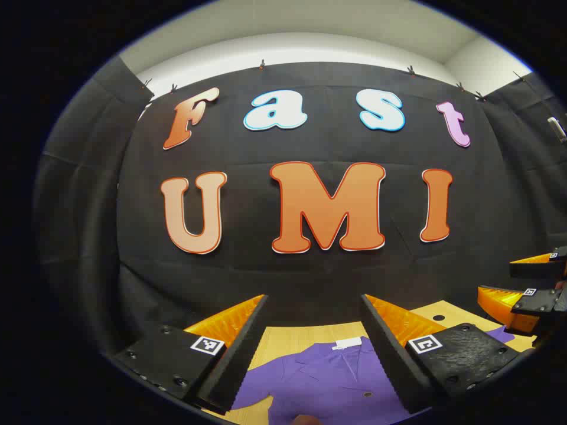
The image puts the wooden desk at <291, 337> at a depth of 0.627m.
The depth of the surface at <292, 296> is 0.652m.
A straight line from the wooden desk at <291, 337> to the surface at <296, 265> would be 0.379m long.
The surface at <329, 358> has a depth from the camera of 0.443m.
